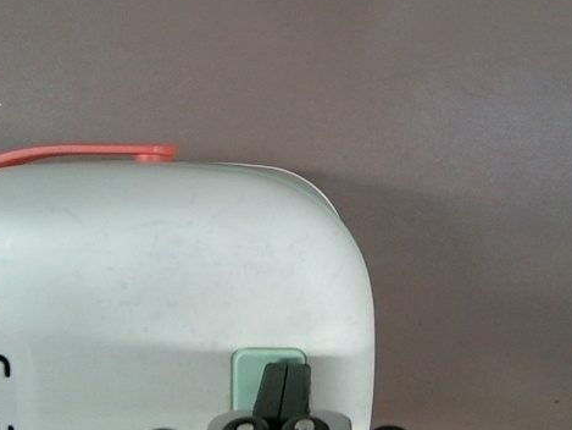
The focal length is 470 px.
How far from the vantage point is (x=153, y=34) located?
0.33m

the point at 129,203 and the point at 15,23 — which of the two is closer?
the point at 129,203

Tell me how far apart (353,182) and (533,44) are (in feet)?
0.52

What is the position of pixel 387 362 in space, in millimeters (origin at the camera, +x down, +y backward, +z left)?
(111, -348, -76)

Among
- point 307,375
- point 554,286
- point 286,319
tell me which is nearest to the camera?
point 307,375

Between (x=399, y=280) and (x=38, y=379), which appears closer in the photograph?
(x=38, y=379)

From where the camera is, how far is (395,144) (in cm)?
32.8

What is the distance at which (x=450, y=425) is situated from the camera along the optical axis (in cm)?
35.0

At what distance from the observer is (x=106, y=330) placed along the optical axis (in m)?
0.17

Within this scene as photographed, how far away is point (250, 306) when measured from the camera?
16.4 centimetres

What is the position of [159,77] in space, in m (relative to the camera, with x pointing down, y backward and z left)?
(-0.095, -0.333, 0.087)

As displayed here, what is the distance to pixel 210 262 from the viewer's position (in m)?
0.16

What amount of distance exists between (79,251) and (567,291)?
328 mm

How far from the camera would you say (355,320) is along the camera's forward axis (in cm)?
16.9

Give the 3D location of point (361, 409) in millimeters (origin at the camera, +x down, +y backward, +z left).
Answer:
(73, -174, -28)

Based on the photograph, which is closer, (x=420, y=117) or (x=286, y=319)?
(x=286, y=319)

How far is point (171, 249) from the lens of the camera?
0.17 metres

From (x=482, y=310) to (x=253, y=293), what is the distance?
0.784ft

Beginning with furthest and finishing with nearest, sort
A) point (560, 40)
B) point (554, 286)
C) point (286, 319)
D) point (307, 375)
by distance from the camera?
point (554, 286) > point (560, 40) > point (286, 319) > point (307, 375)

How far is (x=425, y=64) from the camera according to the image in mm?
319

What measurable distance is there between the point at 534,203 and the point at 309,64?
189 millimetres

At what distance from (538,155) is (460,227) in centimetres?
7.5

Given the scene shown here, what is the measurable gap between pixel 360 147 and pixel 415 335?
0.476 feet
